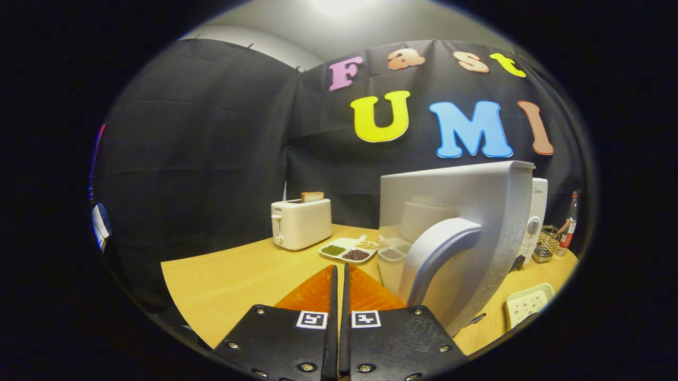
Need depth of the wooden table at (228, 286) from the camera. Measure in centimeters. About 27.0 centimeters
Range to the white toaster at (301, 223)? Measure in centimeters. About 50.4 centimeters
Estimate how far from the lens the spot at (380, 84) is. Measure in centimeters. About 71.4 centimeters
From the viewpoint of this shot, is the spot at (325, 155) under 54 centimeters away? No
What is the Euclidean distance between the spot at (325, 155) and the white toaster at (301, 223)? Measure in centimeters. About 50.1 centimeters
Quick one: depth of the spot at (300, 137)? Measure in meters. About 0.947 meters
